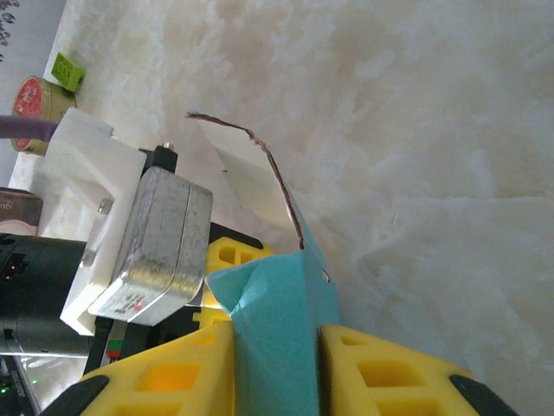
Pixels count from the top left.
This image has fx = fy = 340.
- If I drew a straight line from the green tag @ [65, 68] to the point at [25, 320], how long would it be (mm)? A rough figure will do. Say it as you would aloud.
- four hundred ten millimetres
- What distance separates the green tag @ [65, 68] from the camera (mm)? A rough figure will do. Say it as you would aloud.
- four hundred thirty-eight millimetres
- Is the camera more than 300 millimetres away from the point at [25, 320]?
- no
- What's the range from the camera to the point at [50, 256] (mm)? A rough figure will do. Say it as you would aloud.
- one hundred fifty-eight millimetres
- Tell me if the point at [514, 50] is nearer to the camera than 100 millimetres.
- no
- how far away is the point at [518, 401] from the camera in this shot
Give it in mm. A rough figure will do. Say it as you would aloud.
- one hundred fifty-five millimetres
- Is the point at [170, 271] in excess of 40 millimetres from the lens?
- yes
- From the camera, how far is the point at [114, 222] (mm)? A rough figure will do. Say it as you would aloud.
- one hundred two millimetres
